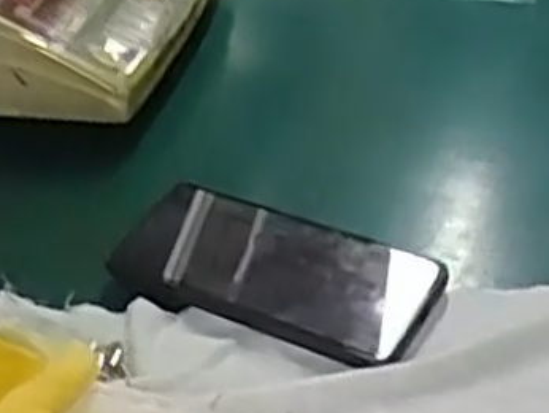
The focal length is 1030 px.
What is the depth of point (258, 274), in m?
0.514
